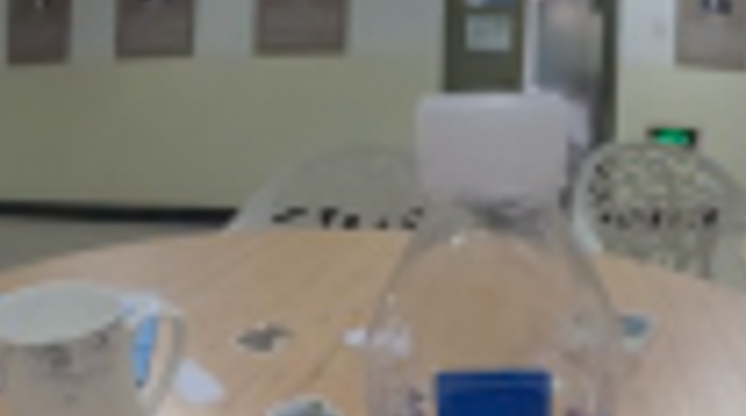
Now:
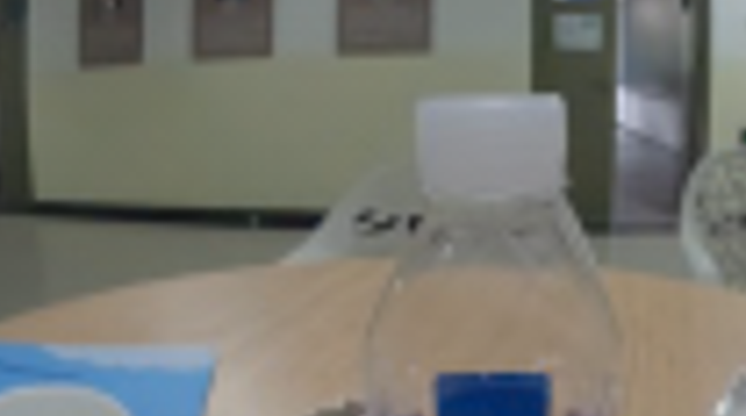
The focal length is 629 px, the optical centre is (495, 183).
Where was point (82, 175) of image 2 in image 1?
[9, 173]
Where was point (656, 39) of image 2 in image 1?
[566, 41]
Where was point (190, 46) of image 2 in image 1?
[114, 45]
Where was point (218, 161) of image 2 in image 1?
[140, 158]
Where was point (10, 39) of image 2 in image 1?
out of view
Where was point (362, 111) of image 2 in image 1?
[278, 109]
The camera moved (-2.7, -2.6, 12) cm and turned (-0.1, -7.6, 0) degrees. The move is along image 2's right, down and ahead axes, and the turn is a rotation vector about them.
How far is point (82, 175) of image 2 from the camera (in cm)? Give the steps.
Match in image 1: (9, 173)
Lens distortion: too large to triangulate
Estimated depth ≈ 374.5 cm
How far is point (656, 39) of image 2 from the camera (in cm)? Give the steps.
Match in image 1: (566, 41)
Lens distortion: small
Corrected for the turn = (566, 41) rotated by (0.1, 7.6, 0) degrees = (652, 36)
Disparity in x = 652 - 656 = -4 px, too small to triangulate
Estimated depth ≈ 378.6 cm
